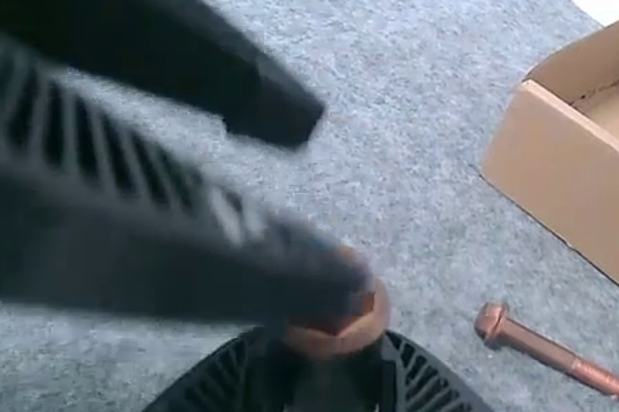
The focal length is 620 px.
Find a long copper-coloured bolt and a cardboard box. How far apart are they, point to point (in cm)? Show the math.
Long copper-coloured bolt: pixel (493, 325), depth ≈ 27.8 cm
Cardboard box: pixel (615, 152), depth ≈ 29.2 cm
Offset across the image ≈ 10.0 cm
Depth offset = 29.2 − 27.8 = 1.4 cm
Straight-line distance = √(offset across the image² + depth offset²) = √(10.0² + 1.4²) = 10.1 cm
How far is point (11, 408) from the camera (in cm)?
22.9
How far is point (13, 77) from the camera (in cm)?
7.3
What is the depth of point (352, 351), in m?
0.111
